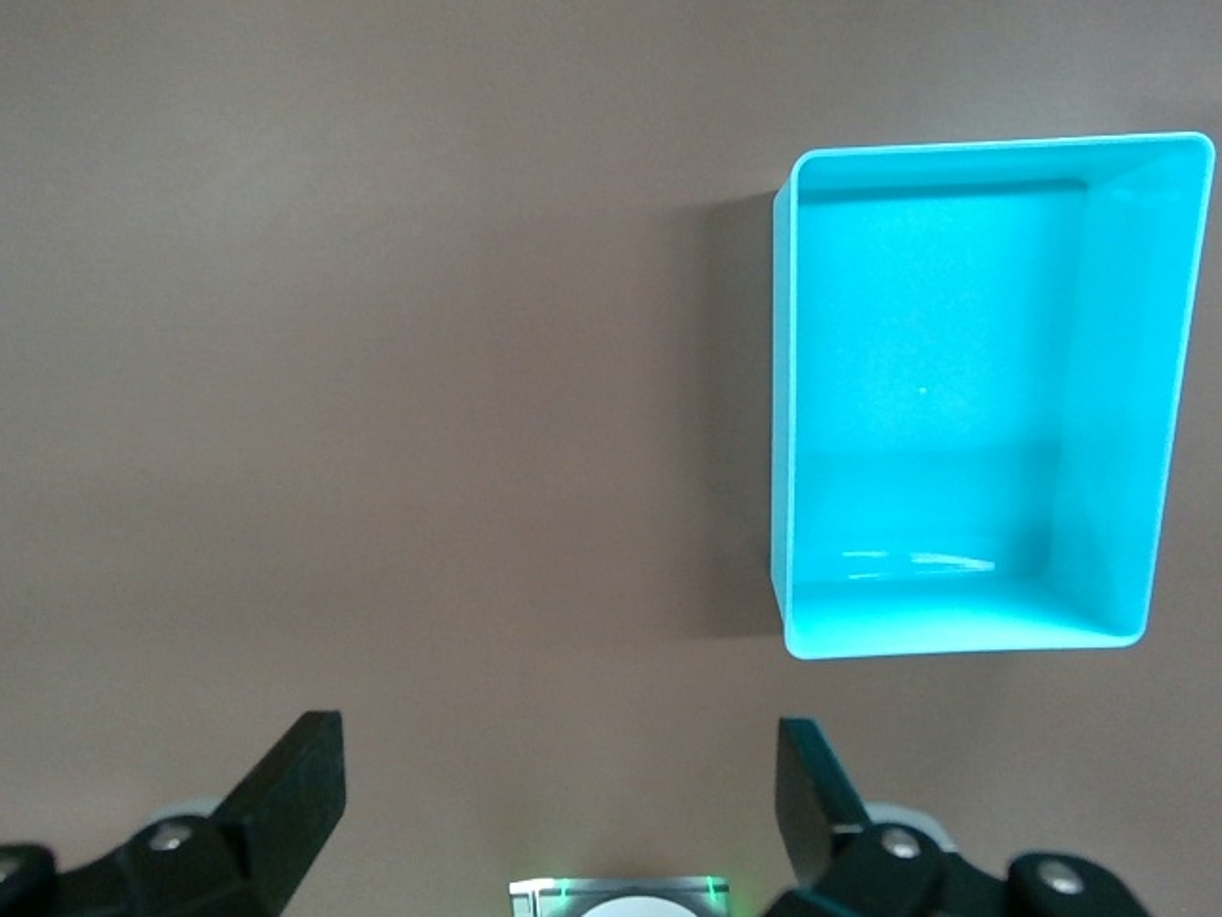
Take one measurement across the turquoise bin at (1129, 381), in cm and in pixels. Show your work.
True size: about 32.0 cm
Edge pixels: (992, 144), (992, 650)
Size in pixels = 650 - 144 = 506 px
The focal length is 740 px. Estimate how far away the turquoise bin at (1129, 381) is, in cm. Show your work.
Depth = focal length * true size / size in pixels = 740 * 32.0 / 506 = 46.8 cm
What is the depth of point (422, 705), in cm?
62.2
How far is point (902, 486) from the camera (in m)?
0.571
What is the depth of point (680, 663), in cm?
61.0
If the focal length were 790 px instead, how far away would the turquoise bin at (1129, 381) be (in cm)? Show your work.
Depth = focal length * true size / size in pixels = 790 * 32.0 / 506 = 50.0 cm
